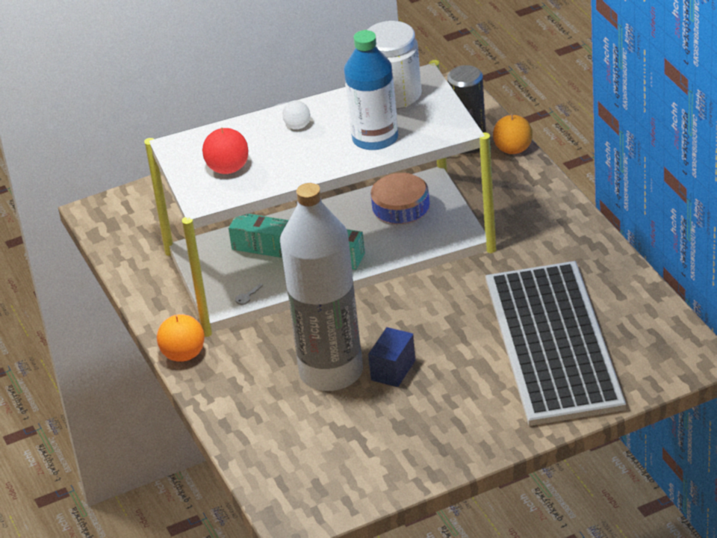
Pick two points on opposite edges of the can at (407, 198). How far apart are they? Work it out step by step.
Real size ~ 8.4 cm
Edge pixels: (371, 198), (429, 198)
Size in pixels = 429 - 371 = 58 px
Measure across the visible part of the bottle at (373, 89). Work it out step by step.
Real size ~ 6.4 cm
Edge pixels: (347, 92), (393, 87)
Size in pixels = sqrt((393 - 347)**2 + (92 - 87)**2) = 46 px
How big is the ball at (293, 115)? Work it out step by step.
Real size ~ 3.8 cm
Edge pixels: (282, 115), (310, 115)
Size in pixels = 310 - 282 = 28 px
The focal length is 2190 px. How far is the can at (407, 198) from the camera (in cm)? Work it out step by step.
Depth = focal length * real size / size in pixels = 2190 * 8.4 / 58 = 317.2 cm
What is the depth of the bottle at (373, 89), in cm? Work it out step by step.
Depth = focal length * real size / size in pixels = 2190 * 6.4 / 46 = 304.7 cm
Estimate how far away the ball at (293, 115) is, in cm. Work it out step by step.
Depth = focal length * real size / size in pixels = 2190 * 3.8 / 28 = 297.2 cm
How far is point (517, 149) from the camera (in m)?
3.30
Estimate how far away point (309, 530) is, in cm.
276.6
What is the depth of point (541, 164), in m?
3.30
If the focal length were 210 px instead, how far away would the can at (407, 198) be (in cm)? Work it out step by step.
Depth = focal length * real size / size in pixels = 210 * 8.4 / 58 = 30.4 cm
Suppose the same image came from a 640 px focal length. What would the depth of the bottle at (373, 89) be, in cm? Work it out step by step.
Depth = focal length * real size / size in pixels = 640 * 6.4 / 46 = 89.0 cm
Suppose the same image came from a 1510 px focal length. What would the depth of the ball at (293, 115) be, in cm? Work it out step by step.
Depth = focal length * real size / size in pixels = 1510 * 3.8 / 28 = 204.9 cm
